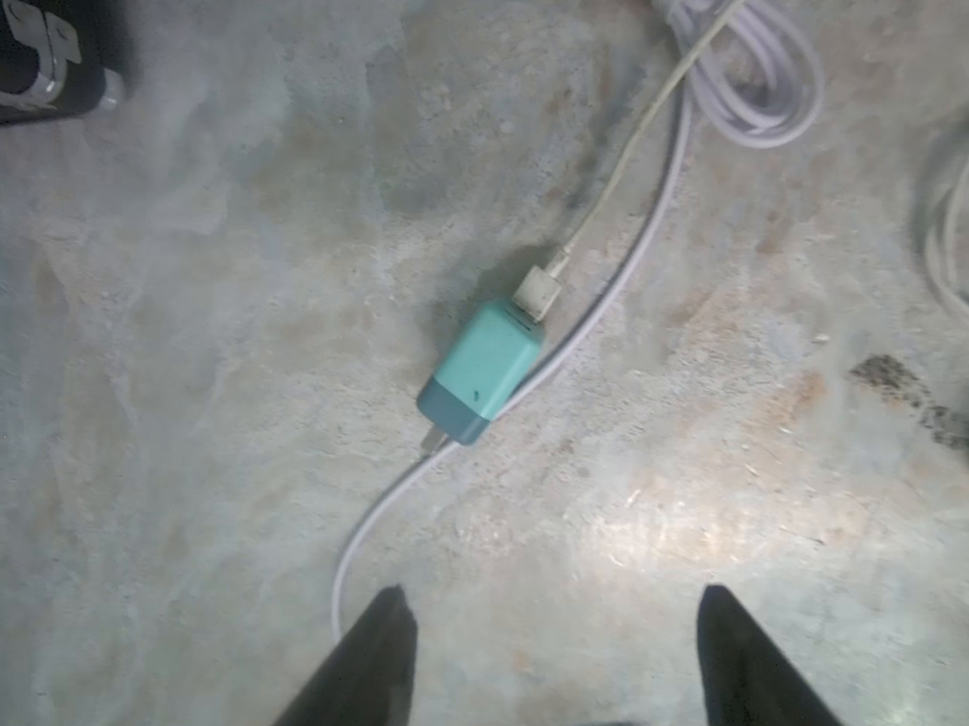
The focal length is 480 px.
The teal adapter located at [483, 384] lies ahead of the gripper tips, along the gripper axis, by 8 cm.
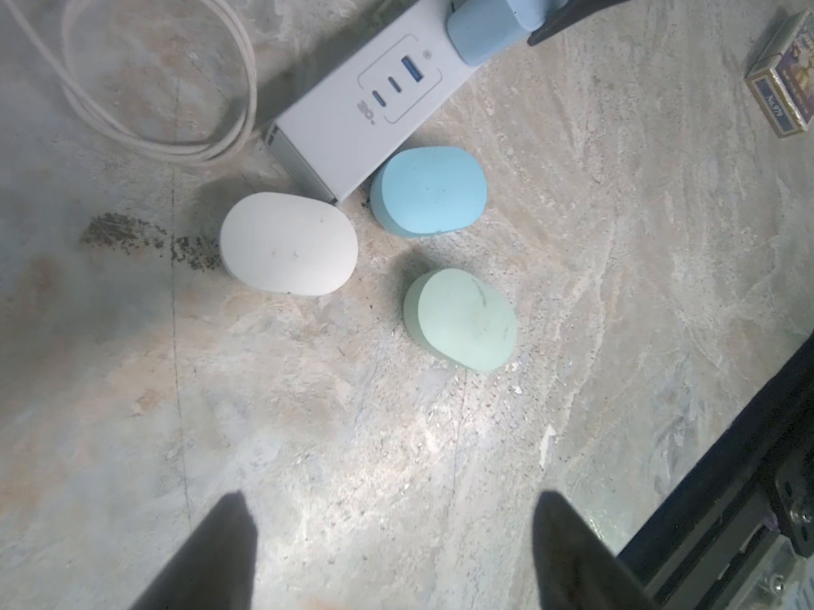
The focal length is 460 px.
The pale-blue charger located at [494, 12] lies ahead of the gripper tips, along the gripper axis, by 16 cm.
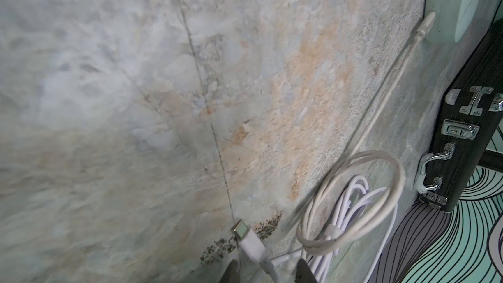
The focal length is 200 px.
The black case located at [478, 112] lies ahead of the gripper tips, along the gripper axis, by 21 cm.
